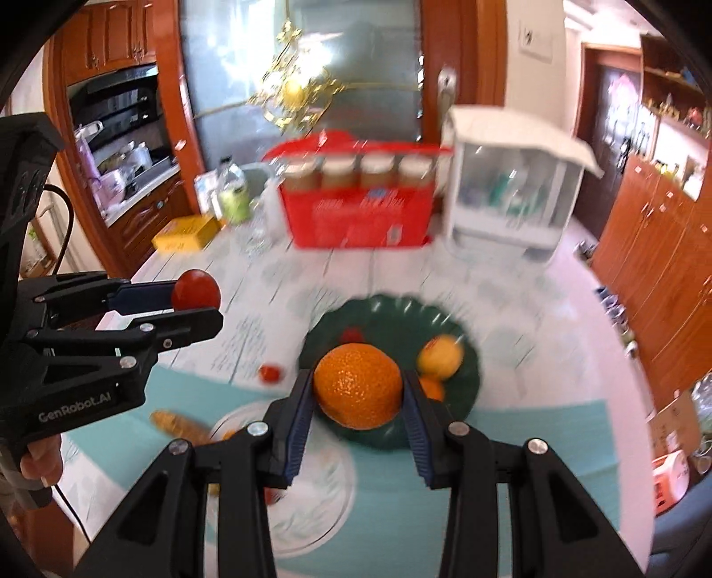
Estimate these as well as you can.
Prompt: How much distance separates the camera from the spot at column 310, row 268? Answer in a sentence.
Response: I'd say 0.516 m.

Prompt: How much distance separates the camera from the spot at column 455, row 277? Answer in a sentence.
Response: I'd say 0.481 m.

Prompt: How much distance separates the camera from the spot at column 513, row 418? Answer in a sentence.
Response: I'd say 0.293 m.

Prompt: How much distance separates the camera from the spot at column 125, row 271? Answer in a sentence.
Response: I'd say 1.029 m.

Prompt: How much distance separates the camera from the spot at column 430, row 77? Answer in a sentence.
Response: I'd say 0.419 m.

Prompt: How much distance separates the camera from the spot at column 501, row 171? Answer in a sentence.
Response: I'd say 0.389 m.

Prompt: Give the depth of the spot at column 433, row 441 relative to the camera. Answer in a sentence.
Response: Its depth is about 0.070 m.

